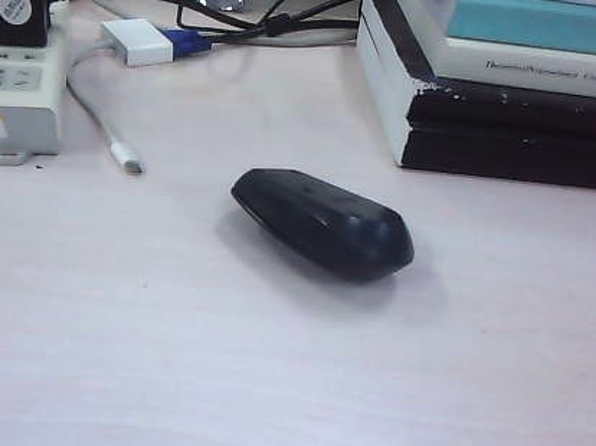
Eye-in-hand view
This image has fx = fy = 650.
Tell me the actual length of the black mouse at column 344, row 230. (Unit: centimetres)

9.7 centimetres

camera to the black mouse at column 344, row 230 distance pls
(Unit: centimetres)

30.2 centimetres

